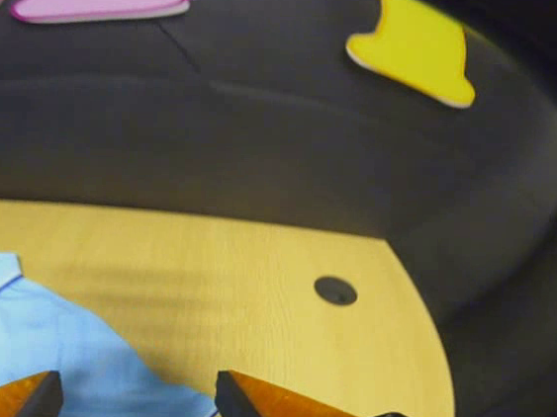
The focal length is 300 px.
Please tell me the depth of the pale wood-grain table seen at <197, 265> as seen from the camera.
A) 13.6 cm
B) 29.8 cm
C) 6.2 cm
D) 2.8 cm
B
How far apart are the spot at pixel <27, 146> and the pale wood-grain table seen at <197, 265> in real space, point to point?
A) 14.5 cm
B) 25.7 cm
B
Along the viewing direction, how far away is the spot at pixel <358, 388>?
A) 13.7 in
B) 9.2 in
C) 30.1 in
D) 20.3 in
B
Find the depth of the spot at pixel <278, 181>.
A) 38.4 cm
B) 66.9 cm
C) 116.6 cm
A
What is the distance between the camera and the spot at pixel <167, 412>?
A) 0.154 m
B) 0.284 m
A
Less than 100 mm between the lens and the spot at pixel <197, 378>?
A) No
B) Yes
A
